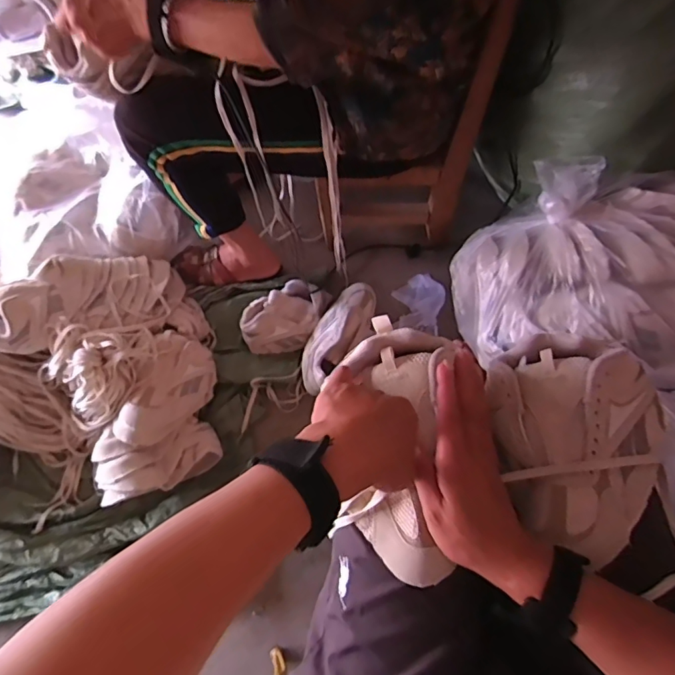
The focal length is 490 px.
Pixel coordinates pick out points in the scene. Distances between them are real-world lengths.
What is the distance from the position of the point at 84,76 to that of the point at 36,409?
0.595 m

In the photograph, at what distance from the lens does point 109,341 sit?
0.827 metres

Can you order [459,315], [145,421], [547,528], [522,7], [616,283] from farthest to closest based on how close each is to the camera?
1. [459,315]
2. [145,421]
3. [616,283]
4. [522,7]
5. [547,528]

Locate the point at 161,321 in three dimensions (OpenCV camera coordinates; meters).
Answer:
(-0.345, -0.031, 0.965)

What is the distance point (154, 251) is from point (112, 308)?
0.210 m

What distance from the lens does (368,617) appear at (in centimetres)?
42.9

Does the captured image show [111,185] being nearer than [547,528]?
No

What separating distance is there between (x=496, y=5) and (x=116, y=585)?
742 mm

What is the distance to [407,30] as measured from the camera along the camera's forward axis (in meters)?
0.661

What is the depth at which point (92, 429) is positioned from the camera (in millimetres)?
882

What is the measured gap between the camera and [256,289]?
108.2 centimetres

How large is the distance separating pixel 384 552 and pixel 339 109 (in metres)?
0.601

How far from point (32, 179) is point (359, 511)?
1.060m

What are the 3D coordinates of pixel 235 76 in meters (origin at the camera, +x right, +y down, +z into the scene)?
(-0.151, -0.385, 0.727)

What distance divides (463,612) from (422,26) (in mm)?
681

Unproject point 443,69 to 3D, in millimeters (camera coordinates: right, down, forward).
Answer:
(149, -377, 693)

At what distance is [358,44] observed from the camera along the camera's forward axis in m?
0.697

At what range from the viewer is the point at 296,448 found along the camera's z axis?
29.9 cm

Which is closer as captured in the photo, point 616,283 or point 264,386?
point 616,283

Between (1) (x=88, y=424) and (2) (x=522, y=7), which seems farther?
(1) (x=88, y=424)

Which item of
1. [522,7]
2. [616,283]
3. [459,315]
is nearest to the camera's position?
[522,7]

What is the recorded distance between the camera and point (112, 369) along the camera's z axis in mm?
837

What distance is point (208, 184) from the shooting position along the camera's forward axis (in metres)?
1.055
